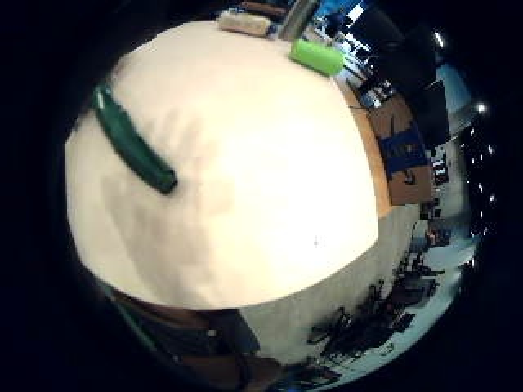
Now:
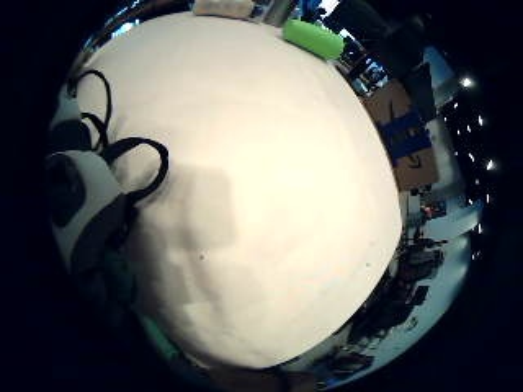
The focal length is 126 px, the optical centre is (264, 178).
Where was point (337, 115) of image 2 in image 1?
[312, 123]
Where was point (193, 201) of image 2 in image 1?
[197, 159]
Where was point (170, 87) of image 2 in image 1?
[195, 99]
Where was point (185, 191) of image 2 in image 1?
[195, 154]
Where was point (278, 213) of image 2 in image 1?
[238, 174]
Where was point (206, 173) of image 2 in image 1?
[206, 147]
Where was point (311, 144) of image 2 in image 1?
[274, 141]
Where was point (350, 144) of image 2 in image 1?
[317, 146]
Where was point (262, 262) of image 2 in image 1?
[223, 198]
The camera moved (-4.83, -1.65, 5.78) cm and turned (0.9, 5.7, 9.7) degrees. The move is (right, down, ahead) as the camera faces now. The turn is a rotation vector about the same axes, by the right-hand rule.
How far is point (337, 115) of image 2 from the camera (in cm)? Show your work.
Match in image 1: (312, 123)
Lens distortion: too large to triangulate
Depth ≈ 13.2 cm
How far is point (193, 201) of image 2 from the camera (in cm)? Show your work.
Match in image 1: (197, 159)
Lens distortion: too large to triangulate
Depth ≈ 5.5 cm
